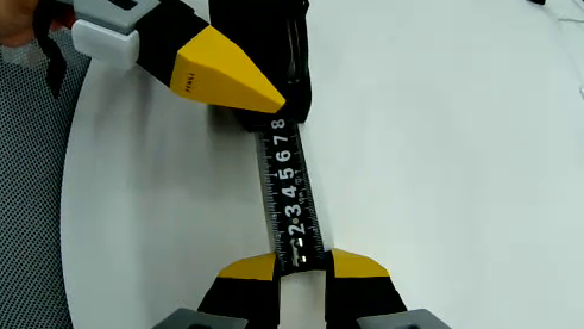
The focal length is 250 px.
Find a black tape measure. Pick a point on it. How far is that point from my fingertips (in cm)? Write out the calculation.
Where the fingertips would meet: pixel (310, 243), depth ≈ 12.5 cm
Black tape measure: pixel (289, 202), depth ≈ 11.6 cm
Forward = object depth - fingertip depth = 11.6 - 12.5 = -0.9 cm
Right of the fingertips ≈ -1.0 cm
Down from the fingertips ≈ -2.7 cm
Straight-line distance = sqrt(forward^2 + right^2 + down^2) = sqrt((-0.9)^2 + (-1.0)^2 + (-2.7)^2) = 3.0 cm
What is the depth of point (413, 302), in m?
0.110
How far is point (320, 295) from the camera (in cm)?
11.6
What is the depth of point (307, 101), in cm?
14.0
